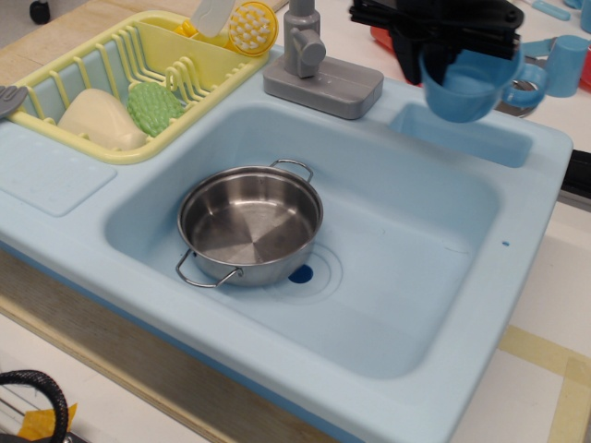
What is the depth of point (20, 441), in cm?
25.7
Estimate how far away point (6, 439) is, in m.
0.26
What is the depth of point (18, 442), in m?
0.26
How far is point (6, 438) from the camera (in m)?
0.26
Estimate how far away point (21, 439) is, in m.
0.26
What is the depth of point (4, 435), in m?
0.26
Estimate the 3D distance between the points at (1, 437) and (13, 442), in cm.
0.7
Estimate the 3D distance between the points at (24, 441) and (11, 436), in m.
0.007
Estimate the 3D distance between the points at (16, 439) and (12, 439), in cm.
0.2
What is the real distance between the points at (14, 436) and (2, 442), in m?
0.005
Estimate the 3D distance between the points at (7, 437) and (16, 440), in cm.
0.4
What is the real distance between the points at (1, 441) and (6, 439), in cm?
0.2
